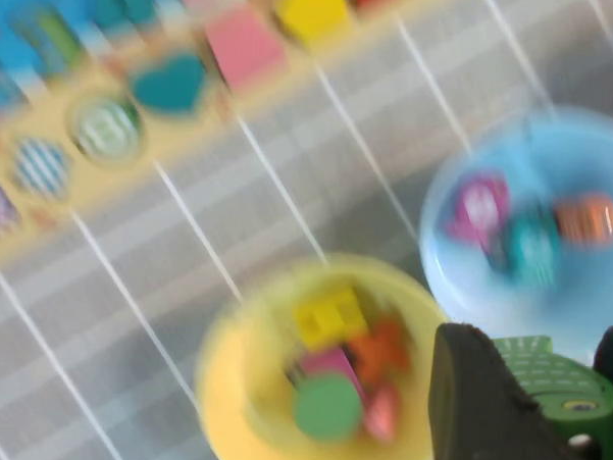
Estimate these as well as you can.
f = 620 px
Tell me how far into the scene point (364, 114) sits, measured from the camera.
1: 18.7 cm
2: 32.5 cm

2: 32.5 cm

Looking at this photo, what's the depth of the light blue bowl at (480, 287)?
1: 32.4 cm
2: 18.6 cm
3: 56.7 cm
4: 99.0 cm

1: 32.4 cm

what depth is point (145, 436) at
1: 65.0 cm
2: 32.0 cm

2: 32.0 cm

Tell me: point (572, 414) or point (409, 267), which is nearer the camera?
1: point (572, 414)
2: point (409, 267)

1: point (572, 414)

